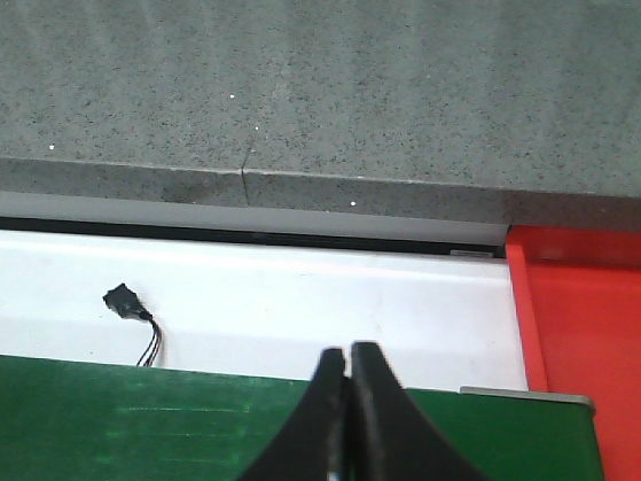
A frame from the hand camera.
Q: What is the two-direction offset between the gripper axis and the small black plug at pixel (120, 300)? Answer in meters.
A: 0.189 meters to the left and 0.145 meters down
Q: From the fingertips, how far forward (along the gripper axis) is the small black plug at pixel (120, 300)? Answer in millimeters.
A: around 327 millimeters
